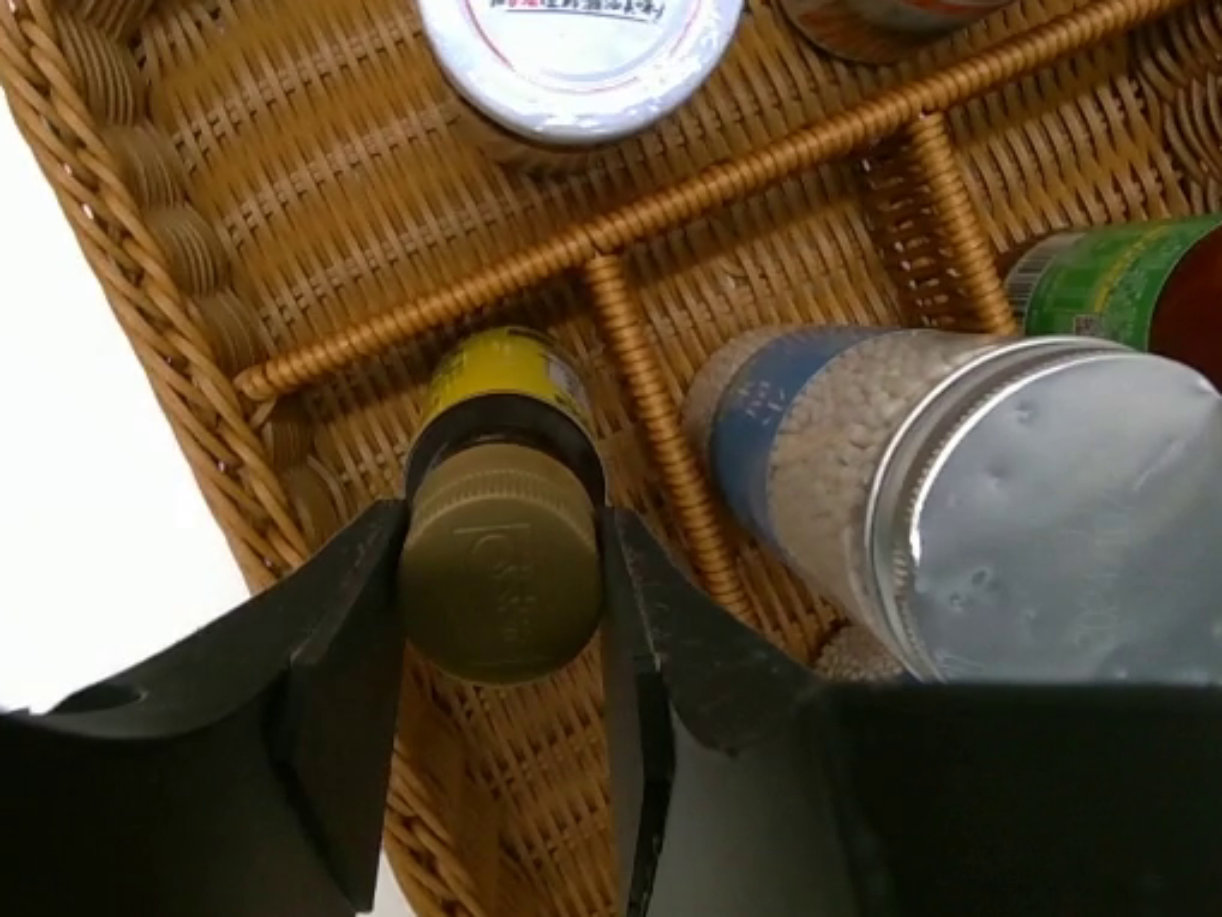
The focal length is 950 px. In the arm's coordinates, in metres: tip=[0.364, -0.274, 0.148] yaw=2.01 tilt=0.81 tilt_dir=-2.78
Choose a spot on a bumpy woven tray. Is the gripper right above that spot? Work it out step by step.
Bumpy woven tray: pixel (102, 102)
Spot straight below the gripper: (505, 527)
Gap right in the picture ≈ -0.092 m
Gap up in the picture ≈ 0.086 m
Picture right, in the arm's axes = (cos(yaw), sin(yaw)) = (cos(2.01), sin(2.01)) = (-0.425, 0.905)
Picture up, in the arm's axes = (-sin(yaw), cos(yaw)) = (-0.905, -0.425)
Move = gap right × picture right + gap up × picture up = -0.092 × (-0.425, 0.905) + 0.086 × (-0.905, -0.425) = (-0.039, -0.120) m
Target = tip + move = (0.364, -0.274) + (-0.039, -0.120) = (0.325, -0.394) m
Distance to move = √((-0.039)² + (-0.120)²) = 0.126 m
Lined up (within 0.02 m)? 0.126 ≥ 0.02, so no
